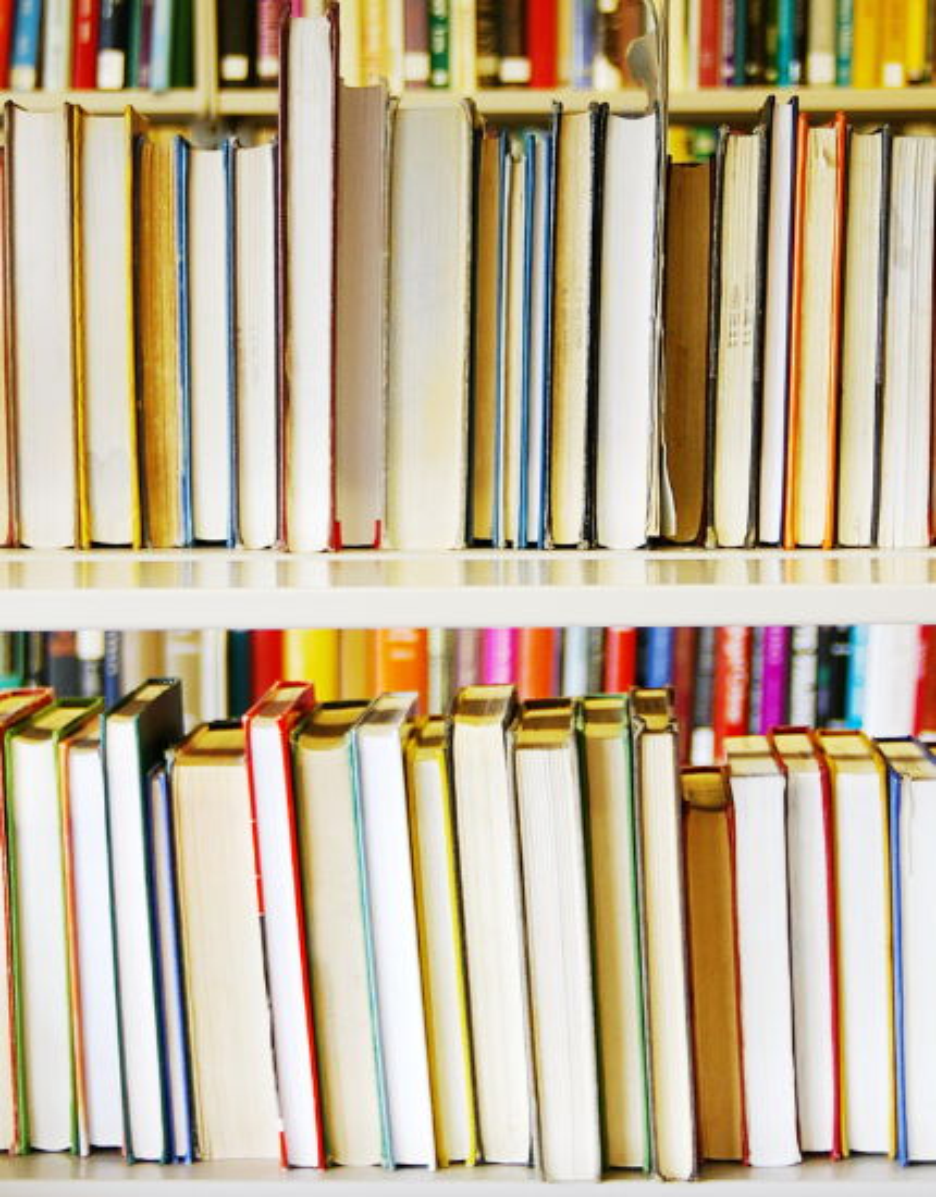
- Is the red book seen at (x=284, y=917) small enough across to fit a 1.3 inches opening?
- Yes
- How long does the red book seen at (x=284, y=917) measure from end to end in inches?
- Probably 9.5 inches.
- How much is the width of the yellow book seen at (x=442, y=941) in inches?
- Maybe 0.8 inches.
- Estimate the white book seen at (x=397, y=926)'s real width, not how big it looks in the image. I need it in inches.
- I'd say 0.9 inches.
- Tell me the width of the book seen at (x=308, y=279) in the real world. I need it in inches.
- 1.1 inches, roughly.
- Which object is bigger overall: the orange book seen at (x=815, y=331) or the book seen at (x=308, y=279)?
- That would be the book.
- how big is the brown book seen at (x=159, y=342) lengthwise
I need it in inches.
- Maybe 8.4 inches.
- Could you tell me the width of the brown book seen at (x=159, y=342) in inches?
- That'd be about 1.0 inches.
